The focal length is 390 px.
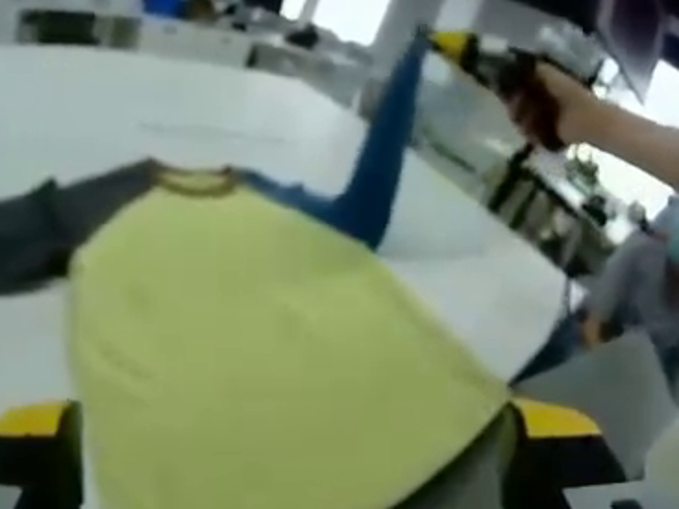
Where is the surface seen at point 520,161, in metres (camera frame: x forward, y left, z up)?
(1.032, -0.531, 0.259)

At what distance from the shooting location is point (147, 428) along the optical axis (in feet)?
0.666

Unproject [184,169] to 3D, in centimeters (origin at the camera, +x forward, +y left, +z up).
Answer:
(47.7, 20.1, 11.2)

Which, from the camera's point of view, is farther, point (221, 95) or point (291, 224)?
point (221, 95)

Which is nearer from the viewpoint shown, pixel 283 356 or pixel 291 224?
pixel 283 356

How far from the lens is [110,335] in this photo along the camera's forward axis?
0.237 metres

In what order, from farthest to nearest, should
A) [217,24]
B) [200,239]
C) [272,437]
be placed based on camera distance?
[217,24] > [200,239] > [272,437]

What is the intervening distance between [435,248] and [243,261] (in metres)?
0.338

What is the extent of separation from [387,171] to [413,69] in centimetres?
13.5

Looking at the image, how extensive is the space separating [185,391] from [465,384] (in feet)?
0.873

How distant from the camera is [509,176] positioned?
1087 mm

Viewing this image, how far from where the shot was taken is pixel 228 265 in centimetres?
35.8

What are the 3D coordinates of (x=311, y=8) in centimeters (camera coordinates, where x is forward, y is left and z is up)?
(652.6, 40.3, 473.6)

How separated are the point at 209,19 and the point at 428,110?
2.260m

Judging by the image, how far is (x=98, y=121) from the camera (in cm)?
50.0

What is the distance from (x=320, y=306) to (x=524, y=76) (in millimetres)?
333

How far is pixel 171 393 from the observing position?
0.759 feet

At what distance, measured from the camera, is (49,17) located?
6.511 feet

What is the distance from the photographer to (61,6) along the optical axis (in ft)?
4.891

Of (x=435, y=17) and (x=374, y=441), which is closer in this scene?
(x=374, y=441)

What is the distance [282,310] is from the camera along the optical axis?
346 millimetres

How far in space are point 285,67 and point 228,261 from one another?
2.443 metres

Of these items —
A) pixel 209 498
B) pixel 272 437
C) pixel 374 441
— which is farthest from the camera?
pixel 374 441
